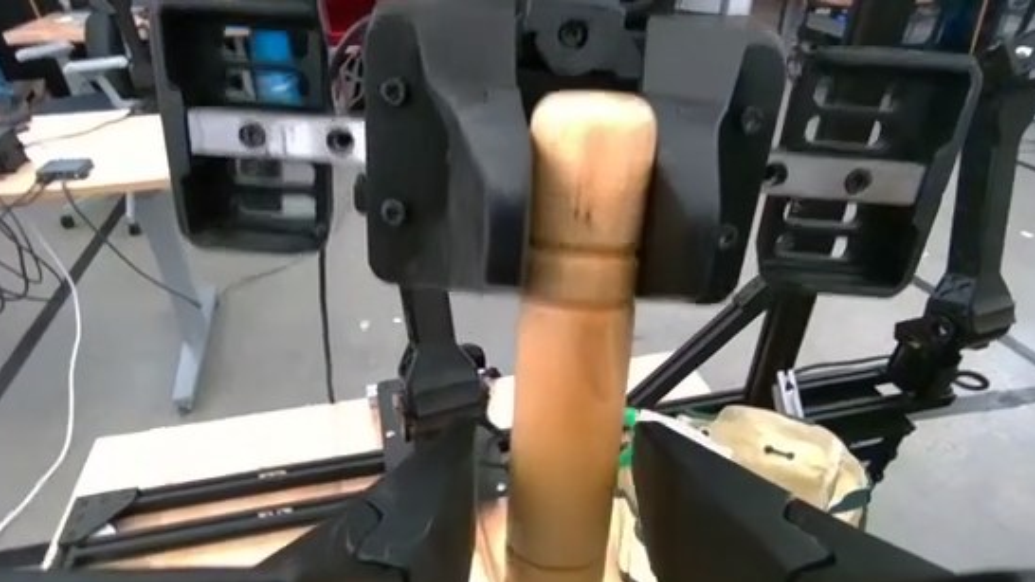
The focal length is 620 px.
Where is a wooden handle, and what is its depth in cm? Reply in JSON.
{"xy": [594, 126], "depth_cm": 7.9}
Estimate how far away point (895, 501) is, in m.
1.709
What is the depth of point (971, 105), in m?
0.140
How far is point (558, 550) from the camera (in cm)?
9.6
